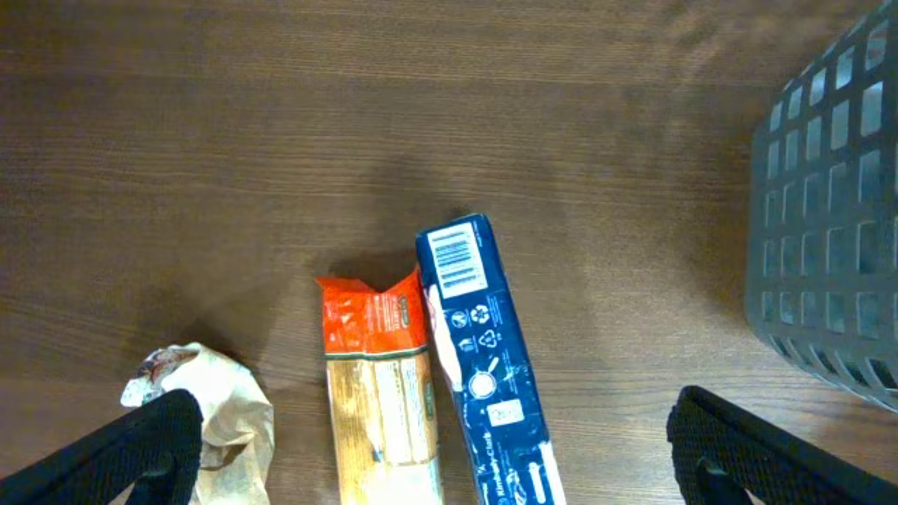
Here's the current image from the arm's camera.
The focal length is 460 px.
A hand reaching in from which edge of the photo is more likely to knock the crinkled pale packet @ 185,366, left or right?
1) right
2) left
2
Which border of the frame, right or left, lies furthest from the crinkled pale packet @ 185,366?
1) left
2) right
2
